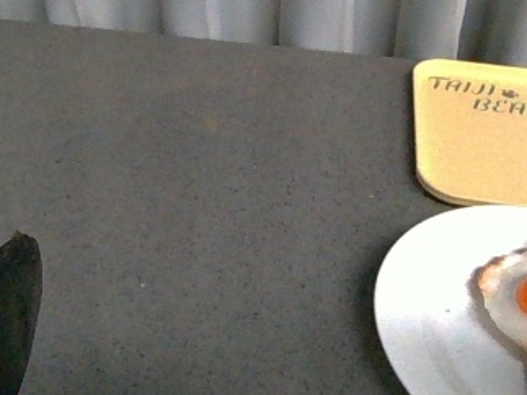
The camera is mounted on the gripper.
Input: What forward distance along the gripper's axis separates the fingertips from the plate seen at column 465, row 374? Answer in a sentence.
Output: The along-axis distance from the fingertips to the plate seen at column 465, row 374 works out to 16.5 cm.
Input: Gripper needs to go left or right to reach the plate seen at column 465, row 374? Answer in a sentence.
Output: Horizontally, the plate seen at column 465, row 374 is offset from the gripper to the right.
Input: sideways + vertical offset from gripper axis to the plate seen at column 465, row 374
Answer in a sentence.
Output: To line the gripper up with the plate seen at column 465, row 374 in its own frame, it should move 11.8 cm to the right and 23.4 cm down.
